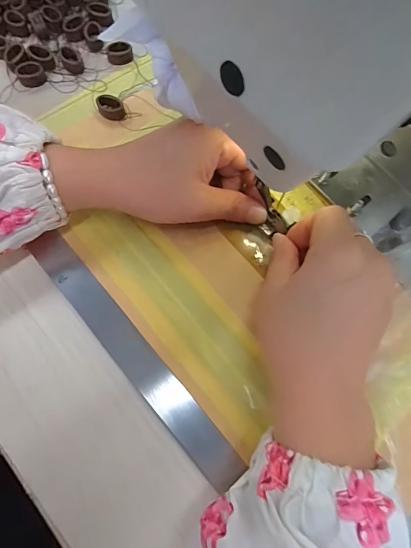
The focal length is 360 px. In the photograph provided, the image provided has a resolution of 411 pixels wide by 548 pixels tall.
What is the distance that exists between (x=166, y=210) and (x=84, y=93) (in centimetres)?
13.7

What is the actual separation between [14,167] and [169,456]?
183mm

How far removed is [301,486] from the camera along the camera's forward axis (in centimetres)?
14.1

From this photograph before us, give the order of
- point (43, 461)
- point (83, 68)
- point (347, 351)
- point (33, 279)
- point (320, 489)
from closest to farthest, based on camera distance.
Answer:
point (320, 489) < point (347, 351) < point (43, 461) < point (33, 279) < point (83, 68)

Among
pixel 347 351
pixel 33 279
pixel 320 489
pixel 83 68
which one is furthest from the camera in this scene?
pixel 83 68

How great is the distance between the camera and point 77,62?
0.916 feet

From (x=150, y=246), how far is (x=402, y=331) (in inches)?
6.79

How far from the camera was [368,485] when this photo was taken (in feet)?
0.469

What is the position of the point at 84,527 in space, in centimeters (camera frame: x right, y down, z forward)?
(-6.6, 13.8, 19.3)

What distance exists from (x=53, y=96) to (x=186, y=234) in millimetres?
158

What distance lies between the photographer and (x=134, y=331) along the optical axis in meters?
0.233

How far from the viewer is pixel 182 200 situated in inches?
8.52

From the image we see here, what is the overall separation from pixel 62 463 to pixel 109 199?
0.156m

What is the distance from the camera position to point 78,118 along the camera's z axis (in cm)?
27.2

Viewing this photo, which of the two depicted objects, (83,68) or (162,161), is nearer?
(162,161)

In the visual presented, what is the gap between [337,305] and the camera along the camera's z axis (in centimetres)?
16.9

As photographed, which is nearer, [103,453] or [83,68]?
[103,453]

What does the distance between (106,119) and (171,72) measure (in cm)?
11.2

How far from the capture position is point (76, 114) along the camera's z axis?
0.273m

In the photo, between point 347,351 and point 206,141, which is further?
point 206,141

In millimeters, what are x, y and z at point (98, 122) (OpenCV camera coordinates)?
(-82, -116, 273)

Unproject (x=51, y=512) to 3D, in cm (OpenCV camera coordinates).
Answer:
(-8.4, 12.9, 19.3)

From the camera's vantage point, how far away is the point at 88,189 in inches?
8.45
